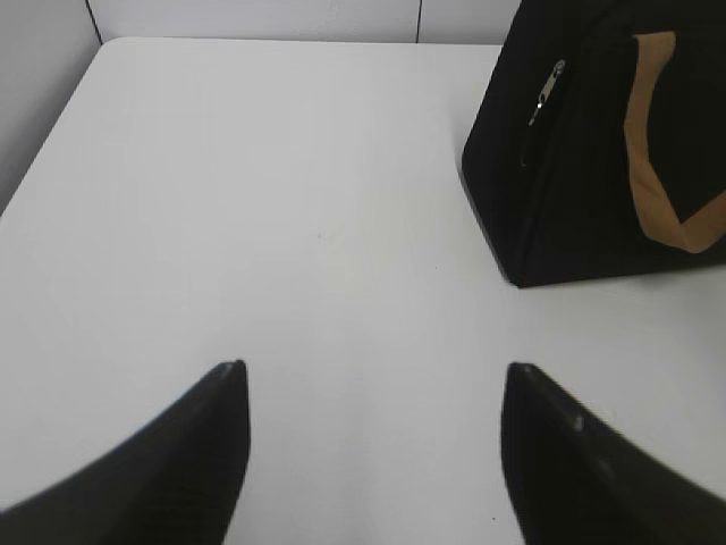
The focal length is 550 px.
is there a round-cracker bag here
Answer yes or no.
no
